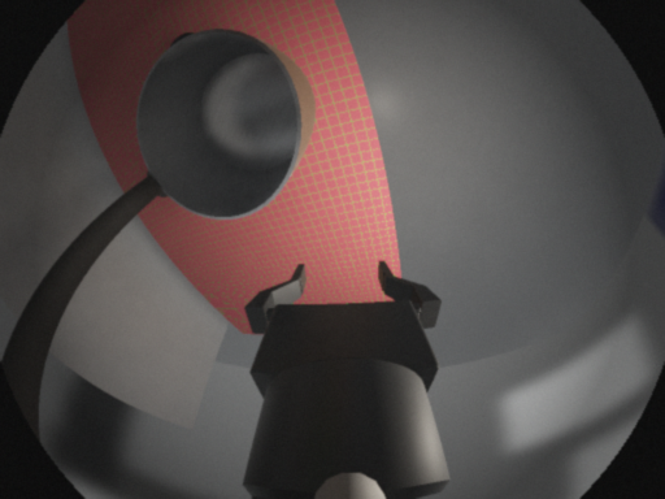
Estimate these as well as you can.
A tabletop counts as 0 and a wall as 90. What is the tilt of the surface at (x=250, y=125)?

Approx. 0°.

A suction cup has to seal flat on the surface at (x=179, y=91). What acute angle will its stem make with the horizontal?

Approx. 5°.

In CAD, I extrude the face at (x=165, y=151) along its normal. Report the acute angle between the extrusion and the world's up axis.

Approx. 88°.

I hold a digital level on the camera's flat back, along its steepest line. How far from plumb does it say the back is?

Approx. 48°.

